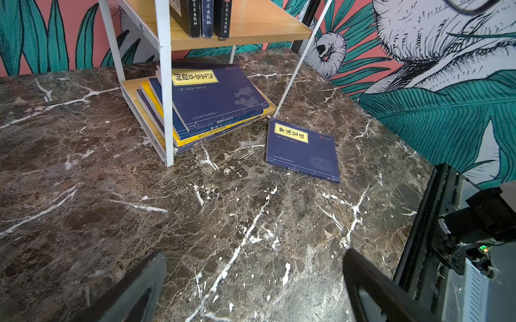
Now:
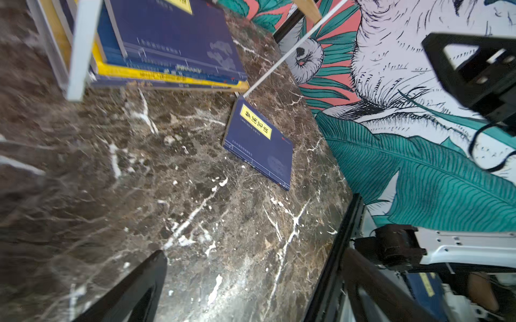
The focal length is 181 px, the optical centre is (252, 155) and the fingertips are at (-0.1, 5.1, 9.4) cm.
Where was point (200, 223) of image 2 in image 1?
[262, 225]
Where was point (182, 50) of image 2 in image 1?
[218, 109]
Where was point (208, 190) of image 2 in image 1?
[263, 199]
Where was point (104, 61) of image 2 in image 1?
[179, 139]
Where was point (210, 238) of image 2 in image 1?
[273, 235]
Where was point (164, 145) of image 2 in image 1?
[224, 175]
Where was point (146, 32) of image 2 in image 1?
[195, 111]
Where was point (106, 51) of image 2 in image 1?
[179, 133]
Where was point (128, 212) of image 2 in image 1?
[213, 225]
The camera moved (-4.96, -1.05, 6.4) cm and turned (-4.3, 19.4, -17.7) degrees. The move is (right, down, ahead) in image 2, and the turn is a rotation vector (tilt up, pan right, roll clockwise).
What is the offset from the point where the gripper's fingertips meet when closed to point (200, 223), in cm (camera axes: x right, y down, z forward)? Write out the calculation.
In image 1: (262, 225)
Lens distortion: small, but non-square pixels can throw off triangulation
Estimated depth ≈ 24.4 cm
Right of the camera ≈ -7.0 cm
Down from the camera ≈ 8.6 cm
From the fingertips = (right, down, depth) - fingertips = (-7.0, 8.6, 24.4) - (-0.1, 5.1, 9.4) = (-6.9, 3.5, 15.0) cm
Between the fingers? no
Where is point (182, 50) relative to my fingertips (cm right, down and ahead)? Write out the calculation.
In image 1: (218, 109)
Lens distortion: small, but non-square pixels can throw off triangulation
Estimated depth ≈ 22.7 cm
Right of the camera ≈ -8.7 cm
Down from the camera ≈ -12.4 cm
From the fingertips = (right, down, depth) - fingertips = (-8.7, -12.4, 22.7) - (-0.1, 5.1, 9.4) = (-8.6, -17.5, 13.3) cm
Between the fingers? no
